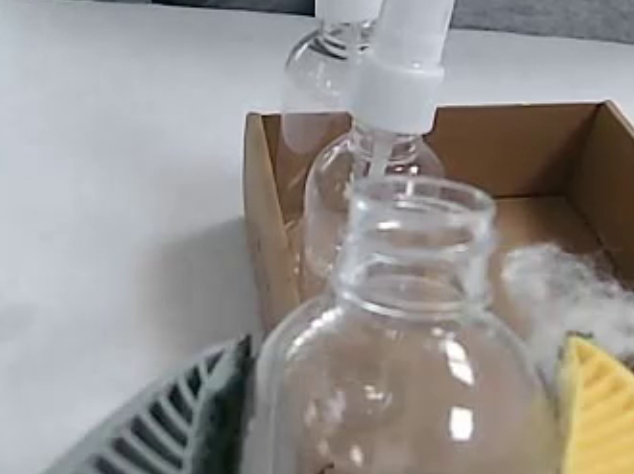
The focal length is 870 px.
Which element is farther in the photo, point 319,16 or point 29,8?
point 29,8

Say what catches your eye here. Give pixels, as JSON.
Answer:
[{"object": "upright clear bottle", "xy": [392, 425]}]

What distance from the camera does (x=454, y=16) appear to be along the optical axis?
48.5 centimetres

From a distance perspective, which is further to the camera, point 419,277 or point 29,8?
point 29,8

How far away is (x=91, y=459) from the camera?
0.100 meters

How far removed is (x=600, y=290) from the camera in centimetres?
33.9

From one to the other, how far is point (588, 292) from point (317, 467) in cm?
25.0

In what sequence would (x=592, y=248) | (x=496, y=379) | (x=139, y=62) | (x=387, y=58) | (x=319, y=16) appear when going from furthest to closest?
1. (x=139, y=62)
2. (x=592, y=248)
3. (x=319, y=16)
4. (x=387, y=58)
5. (x=496, y=379)

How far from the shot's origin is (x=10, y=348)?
0.306 m

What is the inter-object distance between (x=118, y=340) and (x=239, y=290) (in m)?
0.049

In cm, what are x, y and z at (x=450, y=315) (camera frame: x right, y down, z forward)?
(1.8, 1.0, 11.5)

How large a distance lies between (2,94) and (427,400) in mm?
355

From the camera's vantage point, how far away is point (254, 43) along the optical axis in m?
0.468

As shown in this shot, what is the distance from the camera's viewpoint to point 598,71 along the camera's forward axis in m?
0.472

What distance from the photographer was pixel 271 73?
0.447 meters

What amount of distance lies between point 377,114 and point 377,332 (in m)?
0.117

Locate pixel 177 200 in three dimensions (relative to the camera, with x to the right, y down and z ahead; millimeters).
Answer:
(-59, -16, 368)

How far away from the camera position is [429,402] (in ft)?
0.361
